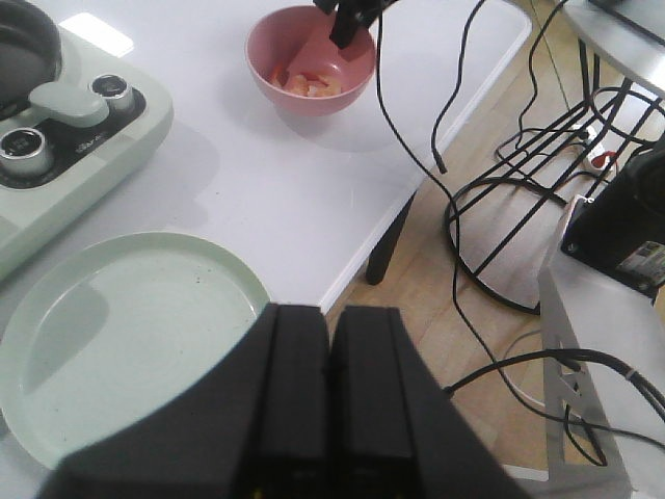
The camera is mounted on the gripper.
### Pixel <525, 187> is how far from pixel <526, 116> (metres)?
about 0.385 m

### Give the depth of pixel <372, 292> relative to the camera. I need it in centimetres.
about 140.3 cm

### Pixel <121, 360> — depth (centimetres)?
about 36.5 cm

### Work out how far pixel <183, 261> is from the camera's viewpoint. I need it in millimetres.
about 418 mm

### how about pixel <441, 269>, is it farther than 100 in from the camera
no

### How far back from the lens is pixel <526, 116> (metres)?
about 1.968 m

